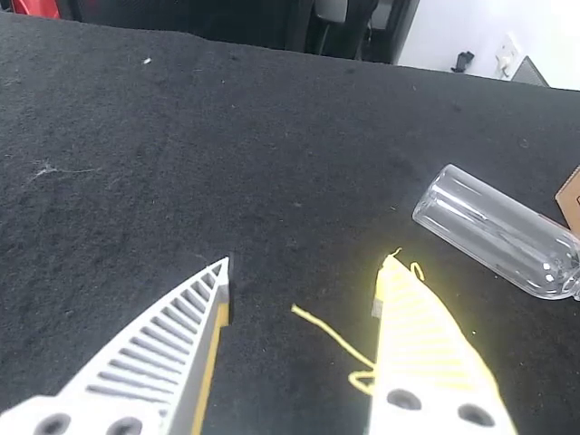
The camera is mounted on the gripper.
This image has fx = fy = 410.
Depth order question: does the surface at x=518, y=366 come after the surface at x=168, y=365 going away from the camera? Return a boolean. True
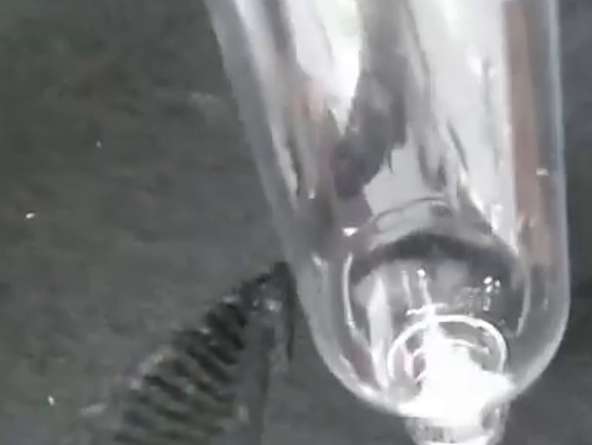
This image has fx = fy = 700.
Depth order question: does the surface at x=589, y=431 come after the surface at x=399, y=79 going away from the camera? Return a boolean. True
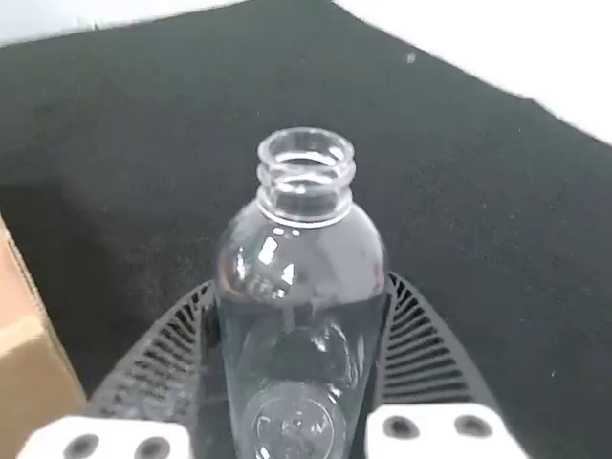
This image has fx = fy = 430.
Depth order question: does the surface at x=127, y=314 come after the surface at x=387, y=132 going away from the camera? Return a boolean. False
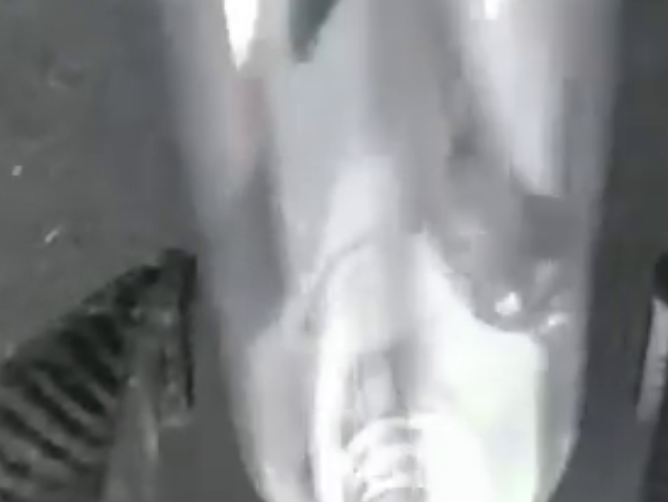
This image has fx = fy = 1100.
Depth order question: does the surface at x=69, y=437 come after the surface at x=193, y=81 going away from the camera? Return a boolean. False
